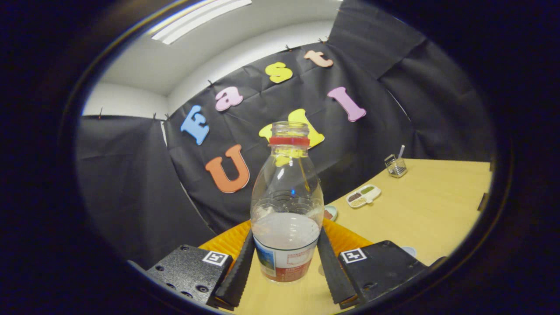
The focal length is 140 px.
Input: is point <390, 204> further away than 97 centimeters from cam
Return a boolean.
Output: false
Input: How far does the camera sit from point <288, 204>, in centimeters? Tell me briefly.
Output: In this image, the depth of point <288, 204> is roughly 9.5 centimeters.
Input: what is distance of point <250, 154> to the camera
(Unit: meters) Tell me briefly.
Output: Point <250, 154> has a depth from the camera of 0.911 meters.
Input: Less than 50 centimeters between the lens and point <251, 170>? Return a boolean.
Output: false
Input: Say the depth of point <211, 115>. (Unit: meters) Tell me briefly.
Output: Looking through the camera, point <211, 115> is about 0.985 meters away.
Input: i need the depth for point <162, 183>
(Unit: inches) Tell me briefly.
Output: Looking through the camera, point <162, 183> is about 29.3 inches away.
